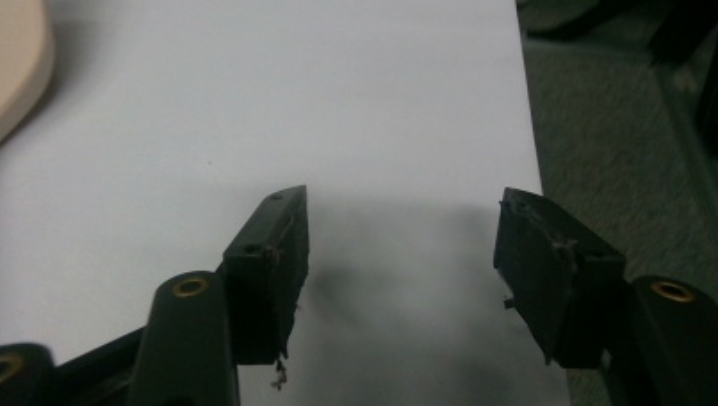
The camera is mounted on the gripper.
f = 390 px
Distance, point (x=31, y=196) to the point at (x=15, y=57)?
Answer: 5.7 cm.
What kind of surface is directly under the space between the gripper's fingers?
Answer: A white, flat surface is under that space.
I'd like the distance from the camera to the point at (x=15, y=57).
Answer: 14.6 cm.
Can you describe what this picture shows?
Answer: Two dark gripper fingers are held open over a mostly bare white surface, with a beige rounded object at the upper left edge and a grey carpet-like floor off to the right.
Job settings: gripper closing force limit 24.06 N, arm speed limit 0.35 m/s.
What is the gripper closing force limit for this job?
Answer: The gripper closing force limit is 24.06 N.
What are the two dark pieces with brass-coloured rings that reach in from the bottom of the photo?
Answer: They are the fingers of the gripper.
